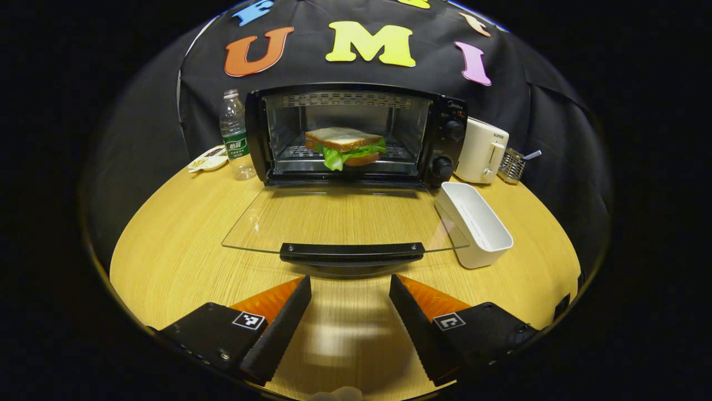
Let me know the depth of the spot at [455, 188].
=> Approx. 25.9 centimeters.
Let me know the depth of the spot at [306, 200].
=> Approx. 27.3 centimeters.
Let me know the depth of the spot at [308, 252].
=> Approx. 14.5 centimeters.
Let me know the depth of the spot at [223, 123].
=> Approx. 22.8 centimeters.
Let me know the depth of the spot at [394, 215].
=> Approx. 25.1 centimeters.
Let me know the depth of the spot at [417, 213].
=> Approx. 25.6 centimeters.
